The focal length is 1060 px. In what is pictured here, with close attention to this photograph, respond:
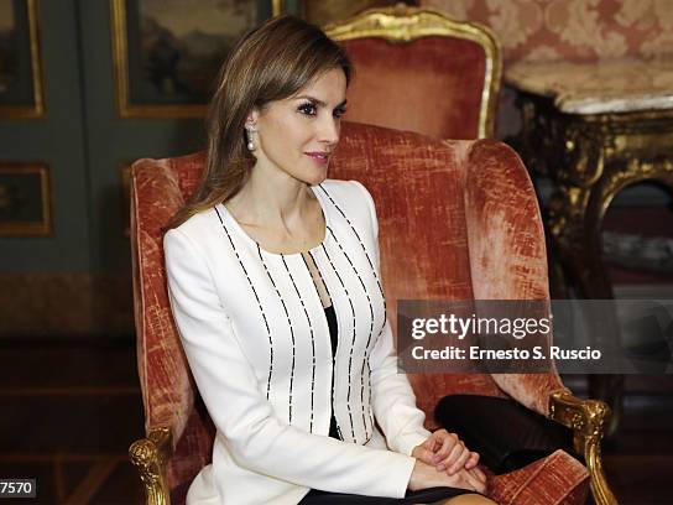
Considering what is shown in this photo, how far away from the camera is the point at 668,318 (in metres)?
3.48

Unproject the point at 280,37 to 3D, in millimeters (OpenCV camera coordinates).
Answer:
(-97, -368, 1816)

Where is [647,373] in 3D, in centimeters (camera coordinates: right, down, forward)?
(105, 41, 358)

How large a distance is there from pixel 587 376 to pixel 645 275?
1.40 feet

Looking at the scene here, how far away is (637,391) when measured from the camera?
3.71m

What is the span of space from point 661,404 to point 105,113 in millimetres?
2542

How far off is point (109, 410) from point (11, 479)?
0.61 m

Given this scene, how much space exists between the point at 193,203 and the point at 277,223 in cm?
16

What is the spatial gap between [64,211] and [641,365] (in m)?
2.51

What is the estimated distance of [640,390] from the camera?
372 cm

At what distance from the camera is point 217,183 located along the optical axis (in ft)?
6.34

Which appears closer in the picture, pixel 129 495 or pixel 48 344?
pixel 129 495

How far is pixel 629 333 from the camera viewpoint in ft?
11.7

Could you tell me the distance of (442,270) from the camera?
7.59ft

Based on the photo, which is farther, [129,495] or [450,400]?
[129,495]

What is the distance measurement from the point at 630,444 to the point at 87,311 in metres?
2.44

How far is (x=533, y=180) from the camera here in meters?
3.35

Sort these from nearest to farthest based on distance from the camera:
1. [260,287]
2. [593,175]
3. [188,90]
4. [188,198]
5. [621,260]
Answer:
[260,287]
[188,198]
[593,175]
[621,260]
[188,90]

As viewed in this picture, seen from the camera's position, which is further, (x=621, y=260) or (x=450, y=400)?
(x=621, y=260)

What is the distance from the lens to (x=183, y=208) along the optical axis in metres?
1.92

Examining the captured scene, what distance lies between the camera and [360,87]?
10.0 feet

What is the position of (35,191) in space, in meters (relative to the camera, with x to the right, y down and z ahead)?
(-1.31, -0.27, 4.60)

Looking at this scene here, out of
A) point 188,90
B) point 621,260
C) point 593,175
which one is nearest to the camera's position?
point 593,175
